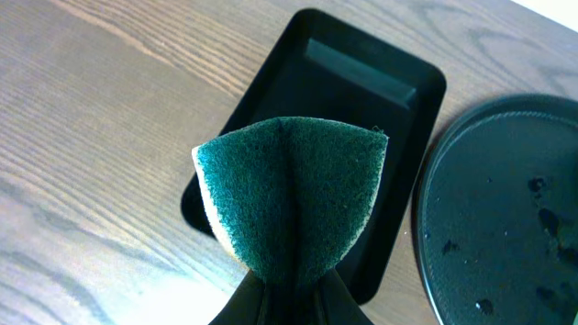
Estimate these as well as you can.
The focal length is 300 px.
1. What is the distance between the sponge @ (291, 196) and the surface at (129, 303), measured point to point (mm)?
254
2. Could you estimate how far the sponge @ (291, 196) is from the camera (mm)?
91
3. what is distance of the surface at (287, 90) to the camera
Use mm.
347
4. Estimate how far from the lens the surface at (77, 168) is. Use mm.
295
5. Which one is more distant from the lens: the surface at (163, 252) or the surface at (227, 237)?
surface at (163, 252)
